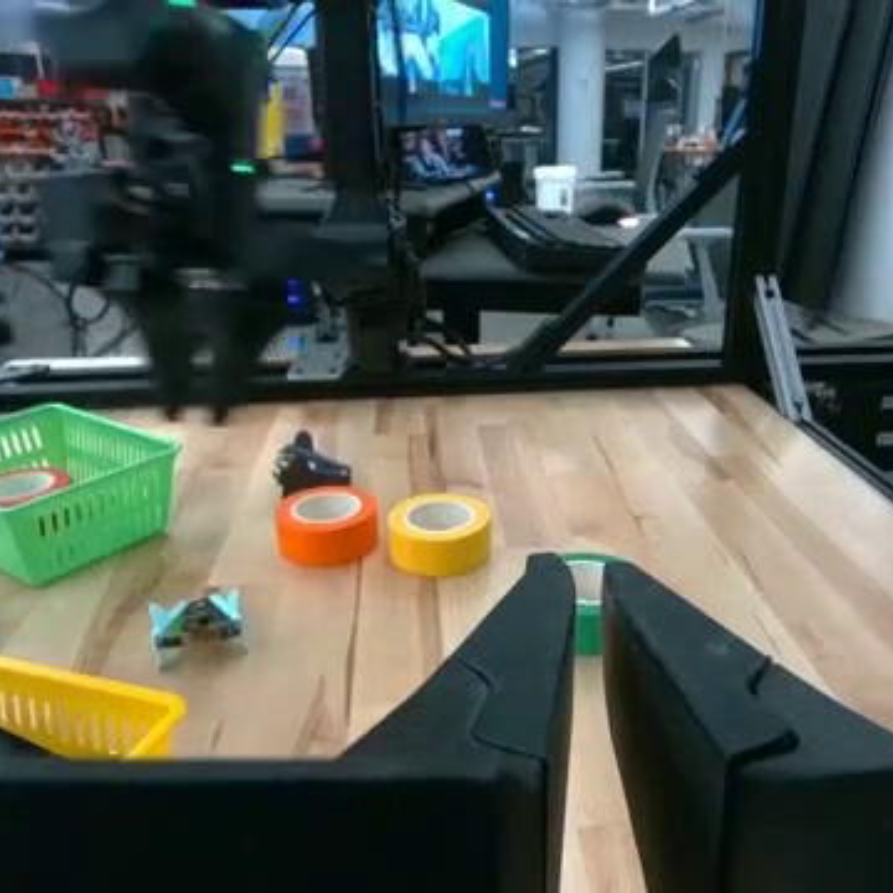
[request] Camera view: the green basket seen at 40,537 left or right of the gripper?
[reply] left
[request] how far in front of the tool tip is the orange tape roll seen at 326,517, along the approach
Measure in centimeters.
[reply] 36.1
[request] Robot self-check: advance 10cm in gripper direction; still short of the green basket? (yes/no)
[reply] Yes
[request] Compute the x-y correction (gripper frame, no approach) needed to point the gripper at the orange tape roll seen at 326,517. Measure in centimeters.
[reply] 12.8 to the left / 15.2 down
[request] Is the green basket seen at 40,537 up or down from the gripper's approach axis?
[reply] down
